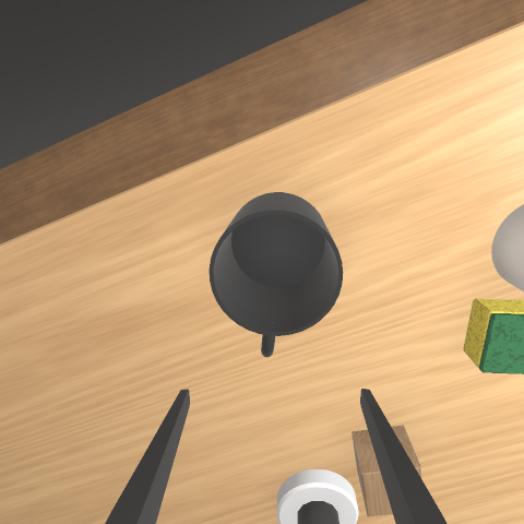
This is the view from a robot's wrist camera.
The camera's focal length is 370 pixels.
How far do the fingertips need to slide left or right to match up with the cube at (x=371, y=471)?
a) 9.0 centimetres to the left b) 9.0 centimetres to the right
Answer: b) 9.0 centimetres to the right
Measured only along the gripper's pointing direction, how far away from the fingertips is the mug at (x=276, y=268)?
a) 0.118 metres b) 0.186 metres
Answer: b) 0.186 metres
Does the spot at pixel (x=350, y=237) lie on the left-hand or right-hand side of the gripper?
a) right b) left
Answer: a) right
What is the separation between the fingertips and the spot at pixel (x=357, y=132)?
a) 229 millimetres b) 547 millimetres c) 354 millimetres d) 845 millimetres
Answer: a) 229 millimetres
